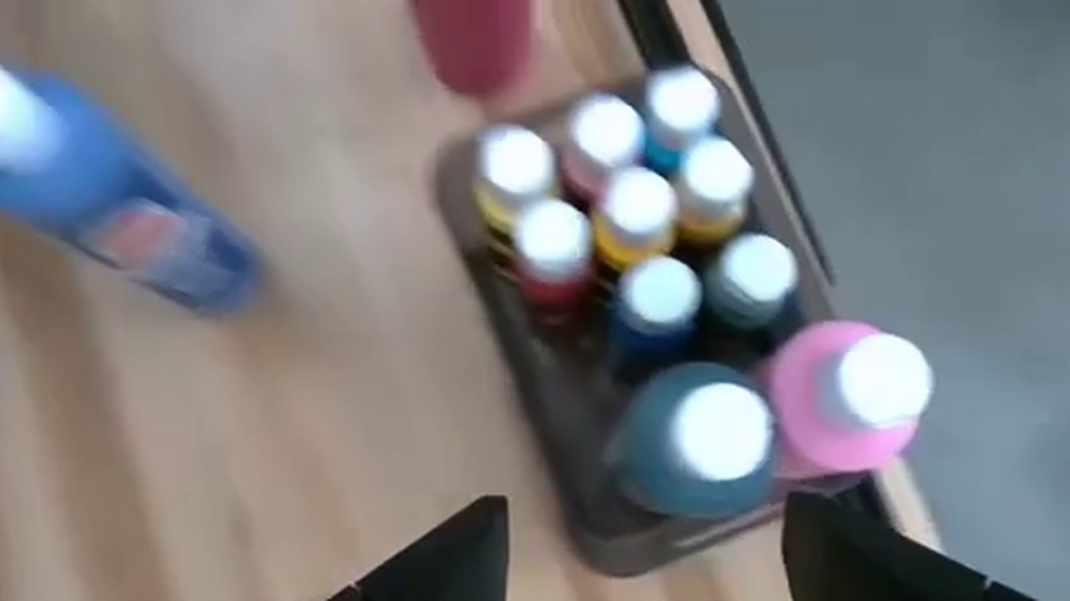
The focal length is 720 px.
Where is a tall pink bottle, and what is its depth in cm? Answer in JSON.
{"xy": [476, 36], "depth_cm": 34.0}
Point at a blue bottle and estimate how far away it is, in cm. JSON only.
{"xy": [45, 161], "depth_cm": 22.7}
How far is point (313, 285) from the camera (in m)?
0.37
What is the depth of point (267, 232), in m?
0.38
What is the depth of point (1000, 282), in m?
1.32
